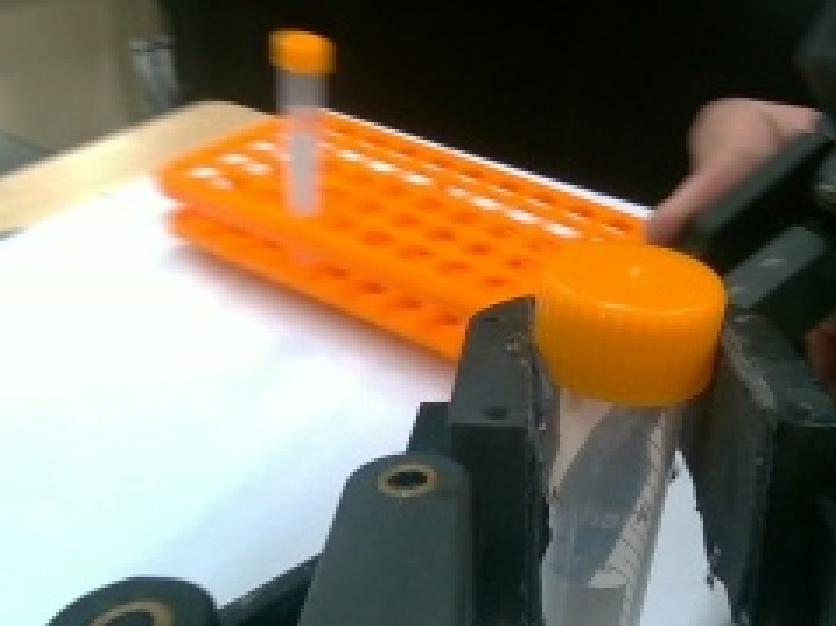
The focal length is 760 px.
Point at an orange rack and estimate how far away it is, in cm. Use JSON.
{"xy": [435, 232], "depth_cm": 37.4}
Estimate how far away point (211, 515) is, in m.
0.281
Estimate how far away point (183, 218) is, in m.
0.401
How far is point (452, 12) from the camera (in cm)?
115.0
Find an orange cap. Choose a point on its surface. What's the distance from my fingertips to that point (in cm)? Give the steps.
Where the fingertips would meet: pixel (604, 396), depth ≈ 11.2 cm
Orange cap: pixel (631, 299), depth ≈ 9.0 cm
Ahead = object depth - fingertip depth = 9.0 - 11.2 = -2.2 cm
Right of the fingertips ≈ 0.1 cm
Down from the fingertips ≈ -1.3 cm
Straight-line distance = √(ahead² + right² + down²) = √((-2.2)² + 0.1² + (-1.3)²) = 2.6 cm
